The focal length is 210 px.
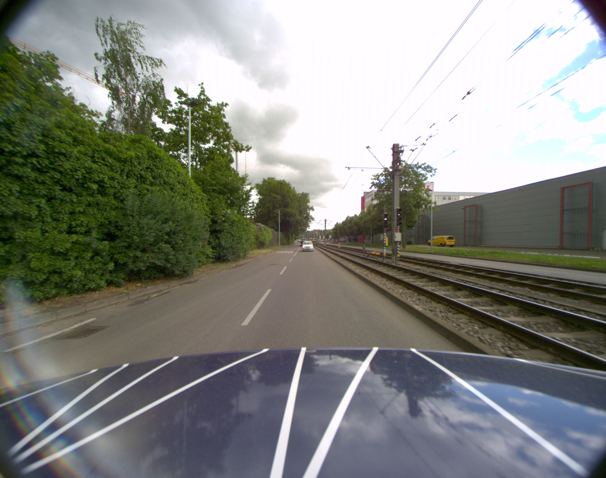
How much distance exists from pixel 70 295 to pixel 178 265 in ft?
8.98

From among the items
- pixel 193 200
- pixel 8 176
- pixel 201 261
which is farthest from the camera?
pixel 201 261

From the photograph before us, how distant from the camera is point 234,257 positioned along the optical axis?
45.5 ft

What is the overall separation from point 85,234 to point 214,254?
6.99 meters

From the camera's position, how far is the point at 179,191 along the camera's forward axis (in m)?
8.41

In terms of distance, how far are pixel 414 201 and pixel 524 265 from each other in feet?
61.0

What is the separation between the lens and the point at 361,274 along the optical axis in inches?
375

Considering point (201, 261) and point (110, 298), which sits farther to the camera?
point (201, 261)

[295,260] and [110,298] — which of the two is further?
[295,260]

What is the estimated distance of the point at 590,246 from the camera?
2367cm

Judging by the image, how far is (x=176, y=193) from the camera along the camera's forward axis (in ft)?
26.7

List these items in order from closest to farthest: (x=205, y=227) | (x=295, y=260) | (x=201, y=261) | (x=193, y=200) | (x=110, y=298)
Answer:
(x=110, y=298) → (x=193, y=200) → (x=201, y=261) → (x=205, y=227) → (x=295, y=260)

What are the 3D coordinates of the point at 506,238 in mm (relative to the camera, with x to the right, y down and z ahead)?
(31577, -488, 33224)

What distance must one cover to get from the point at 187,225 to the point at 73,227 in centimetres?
352

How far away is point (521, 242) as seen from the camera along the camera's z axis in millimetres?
31093

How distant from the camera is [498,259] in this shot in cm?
1775

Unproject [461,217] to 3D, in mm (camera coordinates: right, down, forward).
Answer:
(31312, -4694, 42451)

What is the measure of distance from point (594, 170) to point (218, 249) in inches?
1562

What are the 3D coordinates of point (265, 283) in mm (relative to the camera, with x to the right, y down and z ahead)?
(-1560, 1704, 8504)

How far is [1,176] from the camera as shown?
3952 mm

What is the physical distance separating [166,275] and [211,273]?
309 cm

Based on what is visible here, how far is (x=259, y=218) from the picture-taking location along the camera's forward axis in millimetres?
70802

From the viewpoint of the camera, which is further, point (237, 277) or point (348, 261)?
point (348, 261)
